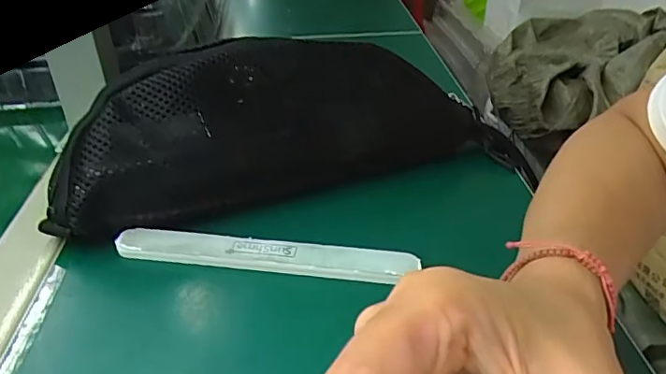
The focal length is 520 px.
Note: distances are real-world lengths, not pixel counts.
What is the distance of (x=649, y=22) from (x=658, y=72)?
160mm

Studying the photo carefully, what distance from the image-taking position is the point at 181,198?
0.317 metres

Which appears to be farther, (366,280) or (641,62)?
(641,62)

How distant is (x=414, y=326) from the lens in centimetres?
13.0

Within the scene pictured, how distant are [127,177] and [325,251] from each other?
121 millimetres

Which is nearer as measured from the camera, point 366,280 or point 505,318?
point 505,318

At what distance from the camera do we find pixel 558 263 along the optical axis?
8.17 inches

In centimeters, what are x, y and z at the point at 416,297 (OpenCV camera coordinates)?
(2.2, 2.9, 13.7)

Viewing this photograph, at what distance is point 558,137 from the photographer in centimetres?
112.0

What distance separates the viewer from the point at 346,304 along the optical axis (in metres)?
0.275

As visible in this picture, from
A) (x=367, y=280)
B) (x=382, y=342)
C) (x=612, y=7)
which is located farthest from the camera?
(x=612, y=7)

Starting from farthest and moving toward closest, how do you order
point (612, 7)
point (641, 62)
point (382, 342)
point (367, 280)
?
point (612, 7) → point (641, 62) → point (367, 280) → point (382, 342)

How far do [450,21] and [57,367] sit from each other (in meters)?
1.804

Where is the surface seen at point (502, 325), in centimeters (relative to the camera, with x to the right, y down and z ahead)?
(4.6, 3.8, 14.2)

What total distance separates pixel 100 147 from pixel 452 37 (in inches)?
65.20

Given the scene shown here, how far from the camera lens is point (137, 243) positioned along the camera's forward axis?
304mm

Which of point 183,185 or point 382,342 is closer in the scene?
point 382,342

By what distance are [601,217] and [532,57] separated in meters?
1.074

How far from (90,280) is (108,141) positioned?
0.078m

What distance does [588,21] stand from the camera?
4.498 feet

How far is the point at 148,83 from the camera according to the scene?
1.015 ft

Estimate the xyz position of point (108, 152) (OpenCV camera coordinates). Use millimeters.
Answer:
(-127, -19, 295)

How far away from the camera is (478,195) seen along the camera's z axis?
15.06 inches
